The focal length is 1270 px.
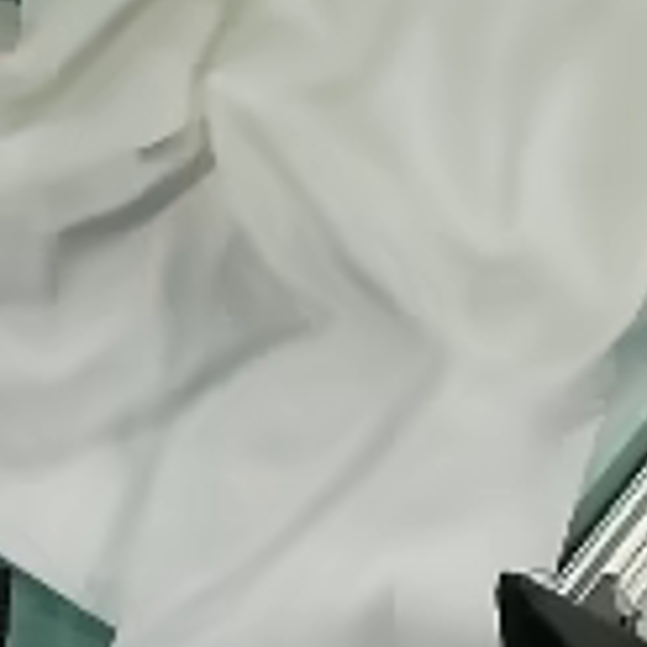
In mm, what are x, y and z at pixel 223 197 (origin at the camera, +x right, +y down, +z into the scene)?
(-26, -33, 337)

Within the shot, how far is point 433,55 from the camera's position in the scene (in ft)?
1.233

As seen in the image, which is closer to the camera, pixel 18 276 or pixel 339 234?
pixel 18 276

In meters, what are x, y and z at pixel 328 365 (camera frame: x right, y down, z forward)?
(0.001, 0.012, 0.355)

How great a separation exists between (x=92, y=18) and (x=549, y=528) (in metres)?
0.209

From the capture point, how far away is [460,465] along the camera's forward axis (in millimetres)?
381

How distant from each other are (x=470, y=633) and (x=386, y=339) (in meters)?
0.096

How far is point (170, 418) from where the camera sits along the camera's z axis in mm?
328

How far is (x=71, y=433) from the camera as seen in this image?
0.314 meters

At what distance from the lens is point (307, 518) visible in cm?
35.1

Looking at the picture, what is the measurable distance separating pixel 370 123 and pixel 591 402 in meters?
0.120

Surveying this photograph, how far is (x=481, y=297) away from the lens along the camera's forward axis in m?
0.386

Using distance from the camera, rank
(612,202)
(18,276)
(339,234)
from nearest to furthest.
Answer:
(18,276)
(339,234)
(612,202)

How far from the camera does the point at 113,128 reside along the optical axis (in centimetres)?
32.0

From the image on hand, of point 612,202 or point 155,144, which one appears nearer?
point 155,144

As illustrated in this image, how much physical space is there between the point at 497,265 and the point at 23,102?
0.154 metres

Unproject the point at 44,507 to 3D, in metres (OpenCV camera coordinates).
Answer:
(-0.069, 0.046, 0.309)

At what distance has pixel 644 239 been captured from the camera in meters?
0.424

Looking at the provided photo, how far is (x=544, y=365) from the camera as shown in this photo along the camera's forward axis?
40.0 cm

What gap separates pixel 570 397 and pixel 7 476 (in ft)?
0.613

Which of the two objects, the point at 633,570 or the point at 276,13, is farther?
the point at 633,570

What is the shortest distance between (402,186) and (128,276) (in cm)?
9.0

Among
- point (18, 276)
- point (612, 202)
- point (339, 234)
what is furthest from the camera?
point (612, 202)
